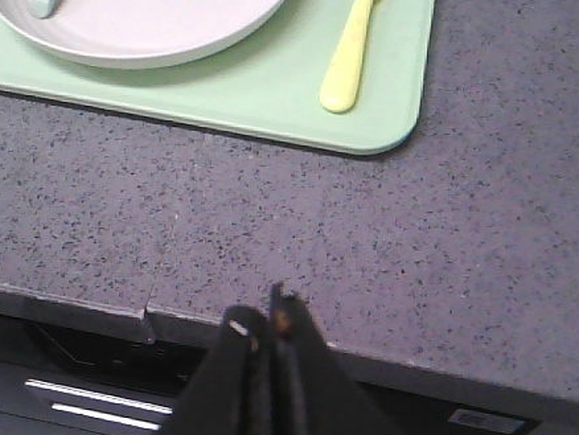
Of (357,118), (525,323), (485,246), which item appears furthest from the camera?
(357,118)

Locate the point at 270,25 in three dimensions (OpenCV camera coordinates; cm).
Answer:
(-1.3, -13.2, 43.7)

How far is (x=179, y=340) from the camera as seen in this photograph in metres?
0.349

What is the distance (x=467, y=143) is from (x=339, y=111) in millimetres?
78

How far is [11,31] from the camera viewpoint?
1.430 feet

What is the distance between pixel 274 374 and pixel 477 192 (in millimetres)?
293

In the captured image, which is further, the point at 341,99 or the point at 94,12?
the point at 94,12

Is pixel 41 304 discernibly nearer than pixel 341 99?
Yes

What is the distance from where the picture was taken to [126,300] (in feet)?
1.092

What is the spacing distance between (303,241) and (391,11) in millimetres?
191

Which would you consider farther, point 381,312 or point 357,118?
point 357,118

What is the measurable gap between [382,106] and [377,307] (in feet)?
0.432

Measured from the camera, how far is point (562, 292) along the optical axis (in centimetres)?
33.5

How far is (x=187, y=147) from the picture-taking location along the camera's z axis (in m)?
0.386

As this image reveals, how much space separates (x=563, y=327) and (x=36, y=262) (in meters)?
0.270

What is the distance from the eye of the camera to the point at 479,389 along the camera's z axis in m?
0.319

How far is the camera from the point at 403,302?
333 millimetres

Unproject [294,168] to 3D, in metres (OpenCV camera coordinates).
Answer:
(0.003, -0.029, 0.377)

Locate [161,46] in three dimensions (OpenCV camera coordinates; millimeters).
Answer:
(-86, -114, 425)

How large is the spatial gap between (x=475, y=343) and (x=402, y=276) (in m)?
0.047

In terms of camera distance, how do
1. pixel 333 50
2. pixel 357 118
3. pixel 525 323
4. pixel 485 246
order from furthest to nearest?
pixel 333 50, pixel 357 118, pixel 485 246, pixel 525 323

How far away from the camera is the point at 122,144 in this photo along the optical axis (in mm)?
387

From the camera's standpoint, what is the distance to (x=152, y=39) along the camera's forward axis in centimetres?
42.9
